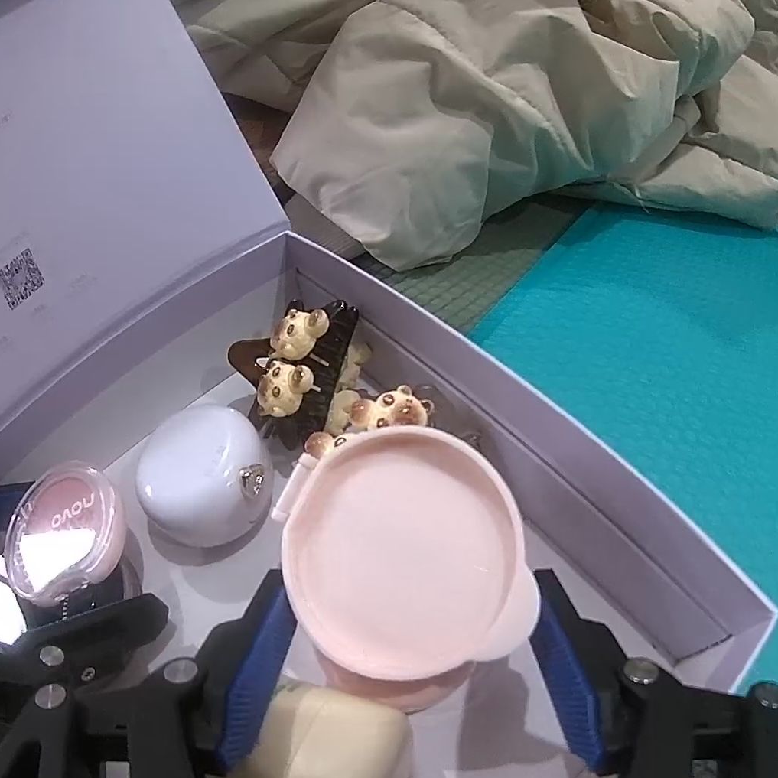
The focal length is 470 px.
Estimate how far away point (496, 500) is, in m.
0.111
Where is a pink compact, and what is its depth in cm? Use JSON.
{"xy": [66, 532], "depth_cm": 12.4}
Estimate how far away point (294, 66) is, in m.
0.206
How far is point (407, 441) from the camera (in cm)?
11.5
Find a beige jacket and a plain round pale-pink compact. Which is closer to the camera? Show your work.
Beige jacket: at (457, 72), depth ≈ 17.3 cm
Plain round pale-pink compact: at (411, 583), depth ≈ 10.5 cm
Compare the depths: 10.5 < 17.3
Closer to the camera: plain round pale-pink compact
